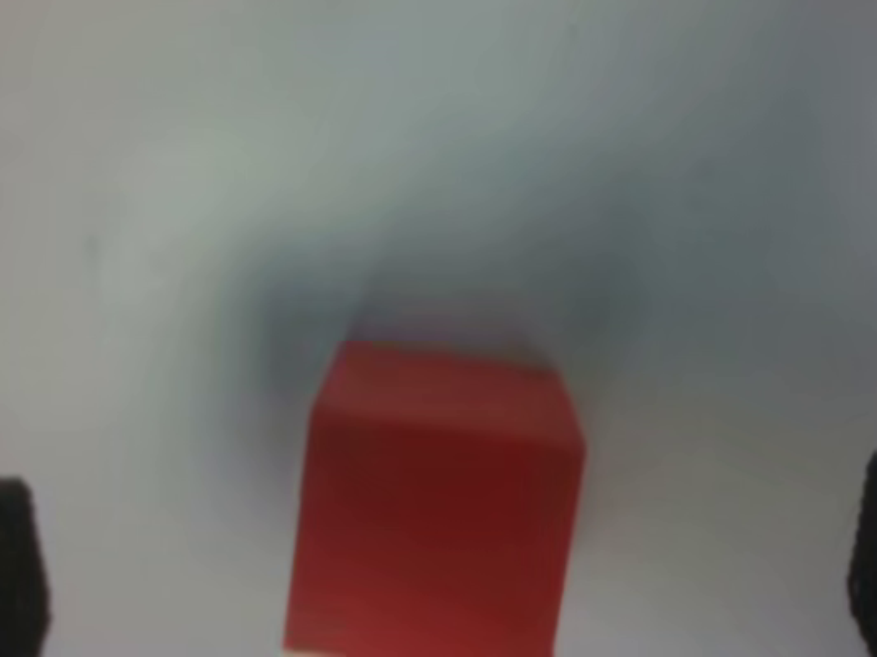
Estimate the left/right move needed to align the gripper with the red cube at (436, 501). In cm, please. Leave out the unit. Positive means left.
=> -0.3
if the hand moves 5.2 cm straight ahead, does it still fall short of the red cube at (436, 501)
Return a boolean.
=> False
